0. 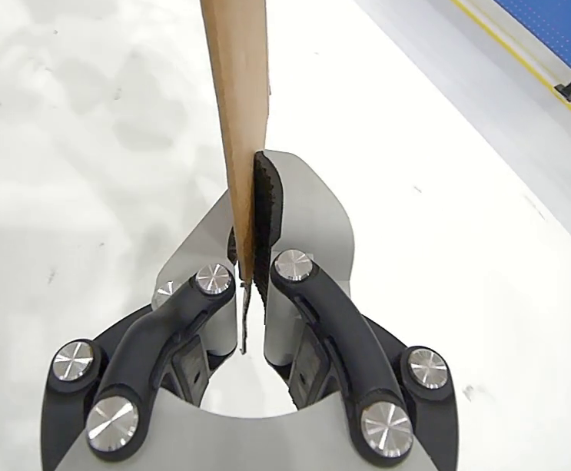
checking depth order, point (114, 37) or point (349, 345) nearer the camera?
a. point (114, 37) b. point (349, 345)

b

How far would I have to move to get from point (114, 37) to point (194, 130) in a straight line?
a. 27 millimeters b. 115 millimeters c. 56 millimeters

b

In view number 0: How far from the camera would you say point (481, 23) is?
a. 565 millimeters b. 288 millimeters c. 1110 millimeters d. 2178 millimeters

d

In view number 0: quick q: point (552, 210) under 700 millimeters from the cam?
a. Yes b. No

b

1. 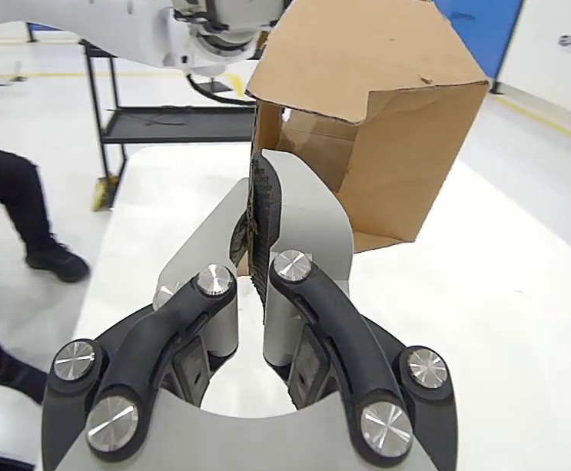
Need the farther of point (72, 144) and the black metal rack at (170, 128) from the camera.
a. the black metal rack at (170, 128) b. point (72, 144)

b

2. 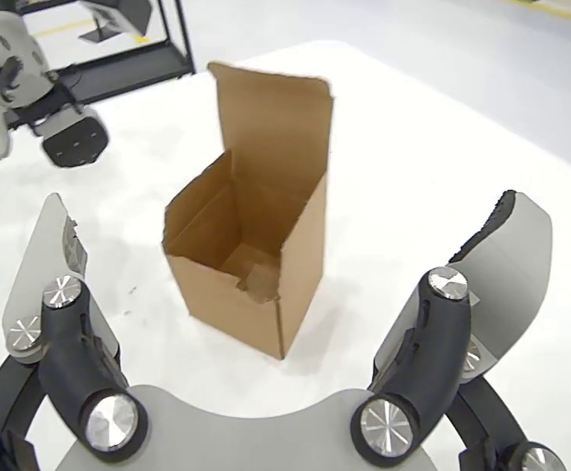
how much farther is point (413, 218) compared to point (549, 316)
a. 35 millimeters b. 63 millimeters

b

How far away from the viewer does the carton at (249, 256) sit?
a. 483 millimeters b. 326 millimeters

b

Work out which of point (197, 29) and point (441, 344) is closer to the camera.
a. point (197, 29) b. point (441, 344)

b

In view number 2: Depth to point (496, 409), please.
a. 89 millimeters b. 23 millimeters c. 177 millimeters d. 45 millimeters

a

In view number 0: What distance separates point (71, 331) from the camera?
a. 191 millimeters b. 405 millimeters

a

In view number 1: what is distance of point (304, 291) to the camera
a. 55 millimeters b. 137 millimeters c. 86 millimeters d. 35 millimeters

c

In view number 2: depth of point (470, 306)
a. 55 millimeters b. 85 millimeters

b

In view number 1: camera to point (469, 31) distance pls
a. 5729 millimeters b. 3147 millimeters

b

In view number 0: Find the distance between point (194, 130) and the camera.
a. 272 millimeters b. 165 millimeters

a

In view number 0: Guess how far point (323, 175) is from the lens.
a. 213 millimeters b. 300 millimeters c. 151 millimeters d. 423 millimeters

b

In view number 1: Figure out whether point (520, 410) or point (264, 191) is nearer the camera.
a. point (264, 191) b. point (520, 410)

a

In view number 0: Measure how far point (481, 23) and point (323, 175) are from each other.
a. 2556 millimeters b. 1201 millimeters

a

